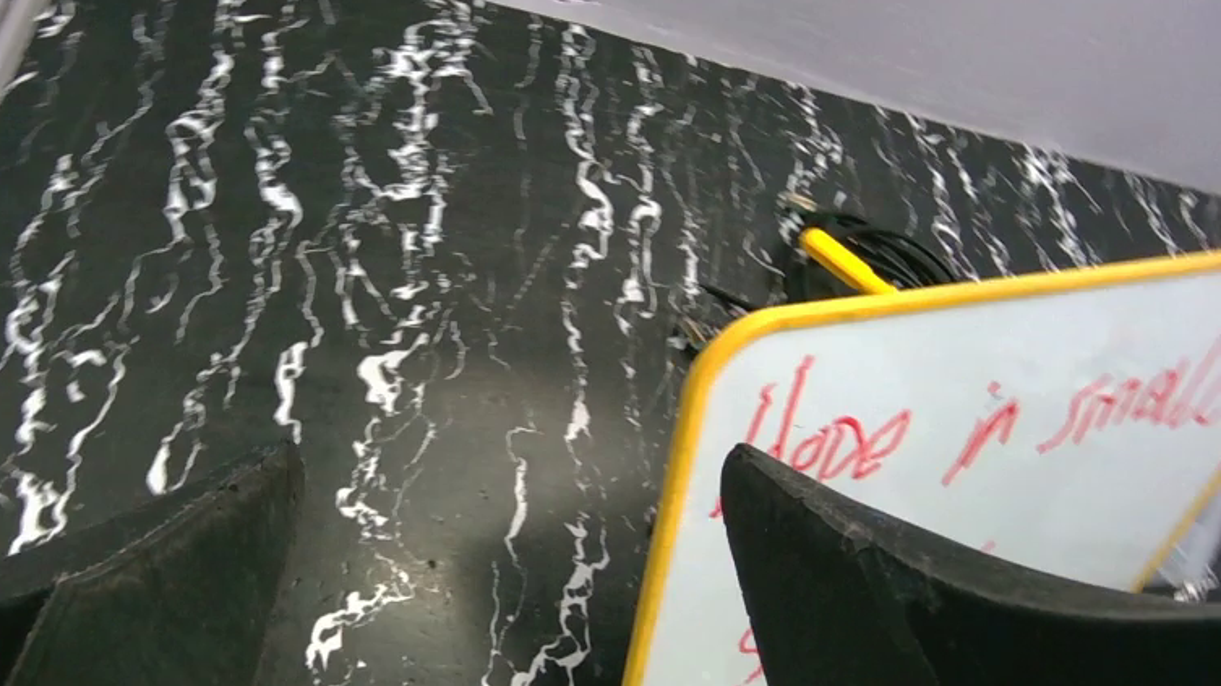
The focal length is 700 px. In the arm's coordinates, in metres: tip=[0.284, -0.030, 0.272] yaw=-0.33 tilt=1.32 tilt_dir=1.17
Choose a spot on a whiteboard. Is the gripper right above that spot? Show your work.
Whiteboard: at (999, 406)
Spot straight below the gripper: (389, 602)
Gap right in the picture ≈ 0.204 m
Gap up in the picture ≈ 0.053 m
Picture right, in the arm's axes = (cos(yaw), sin(yaw)) = (cos(-0.33), sin(-0.33)) = (0.946, -0.324)
Picture up, in the arm's axes = (-sin(yaw), cos(yaw)) = (0.324, 0.946)
Move = gap right × picture right + gap up × picture up = 0.204 × (0.946, -0.324) + 0.053 × (0.324, 0.946) = (0.210, -0.016) m
New position = tip + move = (0.284, -0.030) + (0.210, -0.016) = (0.494, -0.046) m
Distance to move = √(0.210² + (-0.016)²) = 0.211 m
Lined up (within 0.02 m)? 0.211 ≥ 0.02, so no
